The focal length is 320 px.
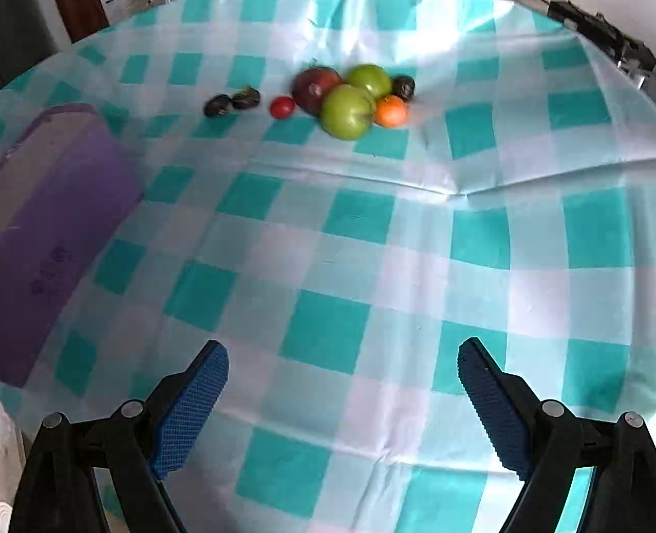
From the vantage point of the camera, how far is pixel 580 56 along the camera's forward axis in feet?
0.64

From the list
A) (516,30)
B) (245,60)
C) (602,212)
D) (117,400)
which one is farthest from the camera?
(245,60)

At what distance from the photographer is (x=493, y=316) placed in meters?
0.22

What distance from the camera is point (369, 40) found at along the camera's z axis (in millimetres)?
349

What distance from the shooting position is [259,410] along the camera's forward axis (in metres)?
0.21

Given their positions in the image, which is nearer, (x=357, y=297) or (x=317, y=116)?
(x=357, y=297)

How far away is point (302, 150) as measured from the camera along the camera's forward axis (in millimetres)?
334

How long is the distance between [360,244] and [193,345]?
0.16 m

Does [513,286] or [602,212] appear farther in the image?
[513,286]

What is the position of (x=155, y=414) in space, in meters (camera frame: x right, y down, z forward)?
(-0.047, 0.040, 0.070)

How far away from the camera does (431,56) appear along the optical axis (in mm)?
334

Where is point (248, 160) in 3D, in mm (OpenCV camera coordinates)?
(-89, -117, 333)

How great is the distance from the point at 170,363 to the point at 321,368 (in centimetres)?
12.3

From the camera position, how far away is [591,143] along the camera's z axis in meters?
0.16

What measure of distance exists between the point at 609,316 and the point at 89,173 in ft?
1.52

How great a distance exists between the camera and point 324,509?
167 millimetres

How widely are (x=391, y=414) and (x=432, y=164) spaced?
0.783 feet

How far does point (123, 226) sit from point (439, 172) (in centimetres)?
34.8

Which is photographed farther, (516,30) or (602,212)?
(516,30)

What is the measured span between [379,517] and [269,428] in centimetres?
10.0

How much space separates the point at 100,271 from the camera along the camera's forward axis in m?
0.27

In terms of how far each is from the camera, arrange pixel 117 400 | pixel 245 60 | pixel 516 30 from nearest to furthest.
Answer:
1. pixel 117 400
2. pixel 516 30
3. pixel 245 60

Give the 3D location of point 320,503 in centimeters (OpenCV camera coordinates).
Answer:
(-0.7, 16.0, 17.0)
